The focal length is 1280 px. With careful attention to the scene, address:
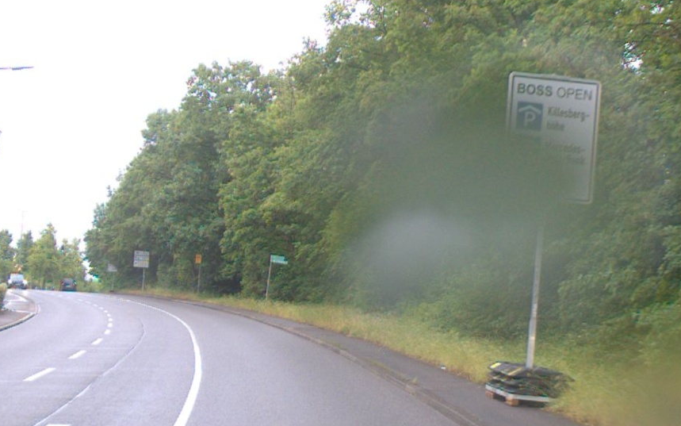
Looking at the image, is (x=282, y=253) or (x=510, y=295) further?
(x=282, y=253)

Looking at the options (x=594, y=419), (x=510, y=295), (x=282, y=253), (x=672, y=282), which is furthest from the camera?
(x=282, y=253)

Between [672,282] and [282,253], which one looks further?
[282,253]

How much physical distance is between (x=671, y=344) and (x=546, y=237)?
9343 mm

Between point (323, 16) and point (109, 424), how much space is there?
96.9ft

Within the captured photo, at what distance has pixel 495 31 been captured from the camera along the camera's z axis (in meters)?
30.9

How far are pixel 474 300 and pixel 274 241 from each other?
4156cm

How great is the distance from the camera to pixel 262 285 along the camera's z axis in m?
75.1

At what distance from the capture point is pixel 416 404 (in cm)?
1723

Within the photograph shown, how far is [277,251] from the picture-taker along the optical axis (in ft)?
236

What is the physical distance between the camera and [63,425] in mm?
13801

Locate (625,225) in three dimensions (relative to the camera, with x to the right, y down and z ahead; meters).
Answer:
(5.02, 0.21, 22.50)

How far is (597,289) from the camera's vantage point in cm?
2477

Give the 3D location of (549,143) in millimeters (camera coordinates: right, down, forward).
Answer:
(2838, -894, 17431)

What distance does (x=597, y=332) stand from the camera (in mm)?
23893

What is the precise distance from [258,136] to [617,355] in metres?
51.6

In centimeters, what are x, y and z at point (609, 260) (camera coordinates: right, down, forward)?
(456, 77, 2168)

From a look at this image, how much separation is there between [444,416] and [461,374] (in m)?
6.78

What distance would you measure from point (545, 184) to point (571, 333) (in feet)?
30.6

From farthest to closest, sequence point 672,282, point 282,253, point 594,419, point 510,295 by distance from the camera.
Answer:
point 282,253, point 510,295, point 672,282, point 594,419

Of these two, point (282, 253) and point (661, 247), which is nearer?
point (661, 247)

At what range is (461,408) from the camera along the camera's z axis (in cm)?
1575

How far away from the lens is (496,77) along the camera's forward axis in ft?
95.3
